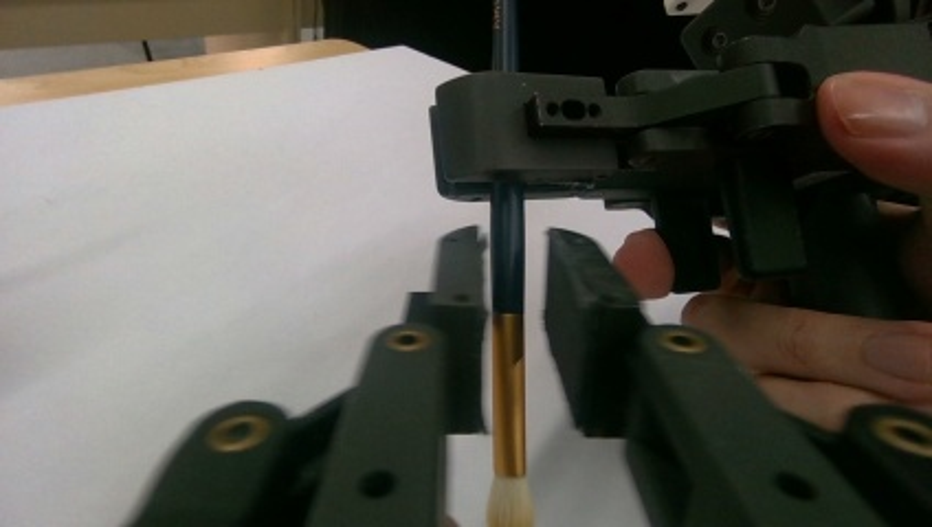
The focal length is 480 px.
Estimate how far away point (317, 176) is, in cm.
30.8
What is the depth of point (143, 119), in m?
0.32
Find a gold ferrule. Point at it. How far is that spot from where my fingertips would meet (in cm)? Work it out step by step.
Where the fingertips would meet: at (507, 272), depth ≈ 11.2 cm
Gold ferrule: at (506, 323), depth ≈ 9.3 cm
Forward = object depth − fingertip depth = 9.3 − 11.2 = -1.9 cm
Right of the fingertips ≈ -0.2 cm
Down from the fingertips ≈ 1.0 cm
Total distance = √(forward² + right² + down²) = √((-1.9)² + (-0.2)² + 1.0²) = 2.2 cm
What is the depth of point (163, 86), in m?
0.36
